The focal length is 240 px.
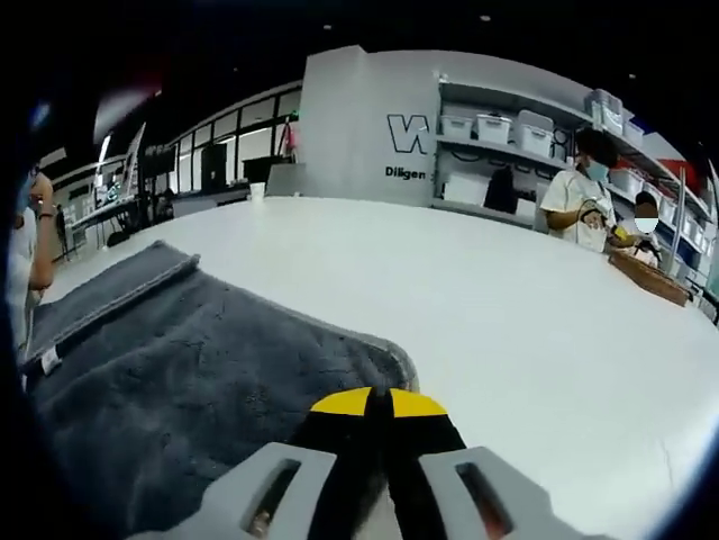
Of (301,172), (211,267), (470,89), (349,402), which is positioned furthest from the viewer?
(301,172)

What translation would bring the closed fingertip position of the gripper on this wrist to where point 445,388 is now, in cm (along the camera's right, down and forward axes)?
(3.7, 1.4, 0.7)

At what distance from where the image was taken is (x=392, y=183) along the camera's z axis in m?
2.500

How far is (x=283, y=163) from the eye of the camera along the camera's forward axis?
2.284 metres

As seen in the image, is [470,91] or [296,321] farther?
[470,91]

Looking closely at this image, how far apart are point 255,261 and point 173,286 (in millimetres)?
118

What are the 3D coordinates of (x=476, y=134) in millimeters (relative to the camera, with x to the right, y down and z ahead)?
(938, -1278, 1644)

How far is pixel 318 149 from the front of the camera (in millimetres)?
2411

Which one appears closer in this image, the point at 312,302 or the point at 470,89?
the point at 312,302

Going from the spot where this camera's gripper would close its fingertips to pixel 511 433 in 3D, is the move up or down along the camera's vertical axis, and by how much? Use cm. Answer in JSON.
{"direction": "down", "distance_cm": 3.4}

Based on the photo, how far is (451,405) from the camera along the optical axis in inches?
4.84

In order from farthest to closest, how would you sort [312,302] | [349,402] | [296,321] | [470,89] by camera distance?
[470,89] → [312,302] → [296,321] → [349,402]

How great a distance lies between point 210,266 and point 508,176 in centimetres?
235.5

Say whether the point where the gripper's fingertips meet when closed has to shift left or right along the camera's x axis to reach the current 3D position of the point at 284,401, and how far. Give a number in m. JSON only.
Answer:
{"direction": "left", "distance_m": 0.058}

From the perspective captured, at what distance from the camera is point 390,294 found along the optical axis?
0.243 meters

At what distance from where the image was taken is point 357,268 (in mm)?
294

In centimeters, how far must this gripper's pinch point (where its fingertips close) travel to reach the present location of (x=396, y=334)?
5.8

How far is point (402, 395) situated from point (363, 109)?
2869 mm

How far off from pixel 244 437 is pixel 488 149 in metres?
2.251

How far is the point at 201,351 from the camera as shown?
0.132 meters

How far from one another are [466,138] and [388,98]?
1159 mm

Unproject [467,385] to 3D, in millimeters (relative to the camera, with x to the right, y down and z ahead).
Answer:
(65, 70, 137)

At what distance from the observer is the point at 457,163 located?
2130mm

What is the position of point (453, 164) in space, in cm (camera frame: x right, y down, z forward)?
(86.2, -119.2, 214.5)

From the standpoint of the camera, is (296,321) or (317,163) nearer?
(296,321)

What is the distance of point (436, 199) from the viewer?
6.504ft

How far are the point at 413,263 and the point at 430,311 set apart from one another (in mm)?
119
